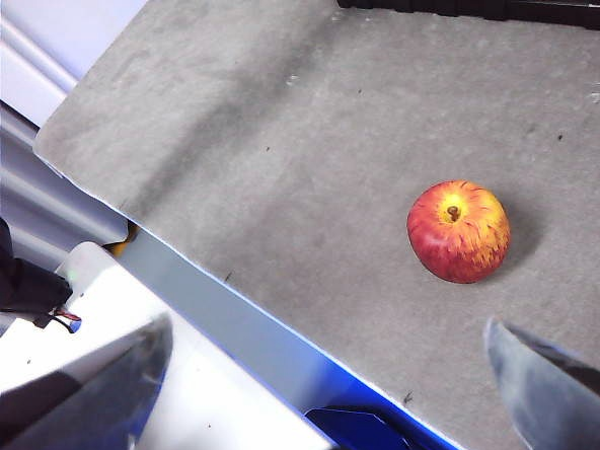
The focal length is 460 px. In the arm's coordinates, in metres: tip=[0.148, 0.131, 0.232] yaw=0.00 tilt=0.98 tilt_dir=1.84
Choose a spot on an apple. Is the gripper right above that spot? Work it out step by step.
Apple: at (458, 229)
Where the gripper would land: (449, 443)
Gap right in the picture ≈ 0.033 m
Gap up in the picture ≈ 0.123 m
Picture right, in the arm's axes = (cos(yaw), sin(yaw)) = (cos(0.00), sin(0.00)) = (1.000, 0.000)
Picture up, in the arm's axes = (-sin(yaw), cos(yaw)) = (0.000, 1.000)
Move = gap right * picture right + gap up * picture up = 0.033 * (1.000, 0.000) + 0.123 * (0.000, 1.000) = (0.033, 0.123) m
Goal = tip + move = (0.148, 0.131) + (0.033, 0.123) = (0.181, 0.254) m
Distance to move = sqrt(0.033^2 + 0.123^2) = 0.127 m
Lined up (within 0.02 m)? 0.127 >= 0.02, so no
